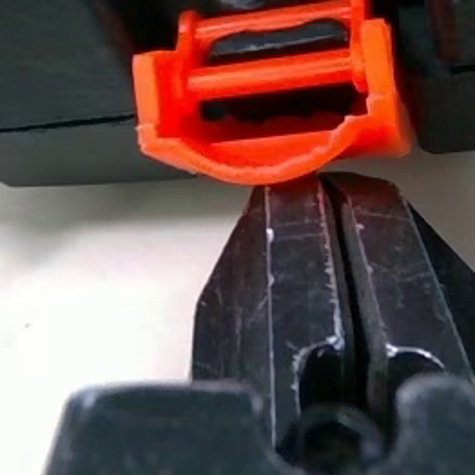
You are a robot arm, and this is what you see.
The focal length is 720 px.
Measure the orange latch for me, longest side. Use a full sentence.
The longest side of the orange latch is approximately 27 mm.

Would the orange latch make it through a 30 mm-wide passage?
yes

What's the distance from my viewpoint to the orange latch? Use a full sentence.
The estimated depth of the orange latch from the camera is 76 mm.

